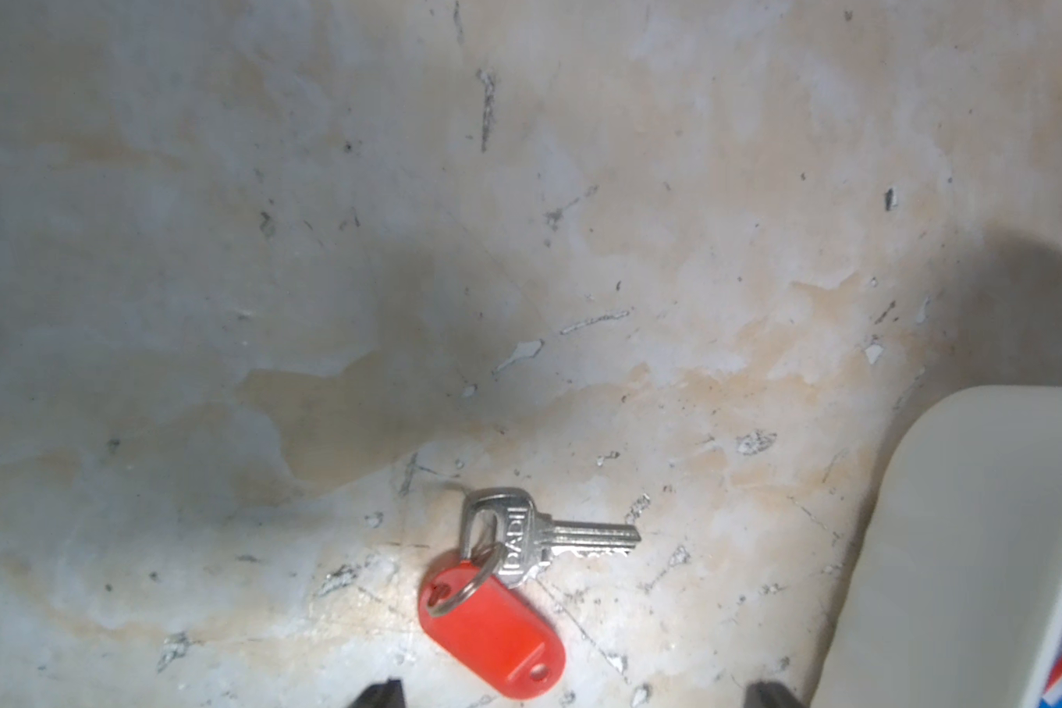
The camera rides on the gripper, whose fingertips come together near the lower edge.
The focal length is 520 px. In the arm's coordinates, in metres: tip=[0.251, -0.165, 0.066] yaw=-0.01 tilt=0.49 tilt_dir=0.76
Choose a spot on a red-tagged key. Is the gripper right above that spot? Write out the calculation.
Red-tagged key: pixel (492, 631)
Where the gripper would land: (523, 578)
Error right in the image ~ -0.009 m
Error up in the image ~ -0.011 m
Image right, in the arm's axes = (cos(yaw), sin(yaw)) = (cos(-0.01), sin(-0.01)) = (1.000, -0.010)
Image up, in the arm's axes = (-sin(yaw), cos(yaw)) = (0.010, 1.000)
Move = error right * image right + error up * image up = -0.009 * (1.000, -0.010) + (-0.011) * (0.010, 1.000) = (-0.009, -0.011) m
New position = tip + move = (0.251, -0.165) + (-0.009, -0.011) = (0.242, -0.176) m
Length of the move = sqrt((-0.009)**2 + (-0.011)**2) = 0.014 m
Lined up (within 0.02 m)? 0.014 < 0.02, so yes
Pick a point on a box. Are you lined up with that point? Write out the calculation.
Box: pixel (954, 590)
Where the gripper would land: (523, 578)
Error right in the image ~ 0.113 m
Error up in the image ~ -0.005 m
Image right, in the arm's axes = (cos(yaw), sin(yaw)) = (cos(-0.01), sin(-0.01)) = (1.000, -0.010)
Image up, in the arm's axes = (-sin(yaw), cos(yaw)) = (0.010, 1.000)
Move = error right * image right + error up * image up = 0.113 * (1.000, -0.010) + (-0.005) * (0.010, 1.000) = (0.113, -0.006) m
New position = tip + move = (0.251, -0.165) + (0.113, -0.006) = (0.364, -0.171) m
Length of the move = sqrt(0.113**2 + (-0.006)**2) = 0.113 m
Lined up (within 0.02 m)? 0.113 >= 0.02, so no
